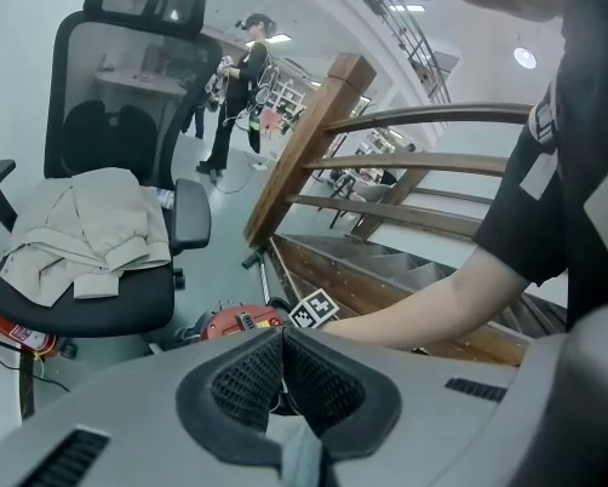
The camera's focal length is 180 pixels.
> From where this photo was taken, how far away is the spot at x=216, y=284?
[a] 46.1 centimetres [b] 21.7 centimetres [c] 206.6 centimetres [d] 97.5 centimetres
d
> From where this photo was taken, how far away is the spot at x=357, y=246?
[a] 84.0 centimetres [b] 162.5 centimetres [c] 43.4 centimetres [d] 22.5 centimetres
b
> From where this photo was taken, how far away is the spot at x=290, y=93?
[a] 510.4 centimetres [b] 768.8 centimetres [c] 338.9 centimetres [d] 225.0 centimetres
a
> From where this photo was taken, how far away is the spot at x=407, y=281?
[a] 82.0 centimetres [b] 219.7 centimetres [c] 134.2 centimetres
a
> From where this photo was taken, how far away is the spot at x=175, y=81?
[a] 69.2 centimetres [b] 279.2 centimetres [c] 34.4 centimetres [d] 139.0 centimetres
c
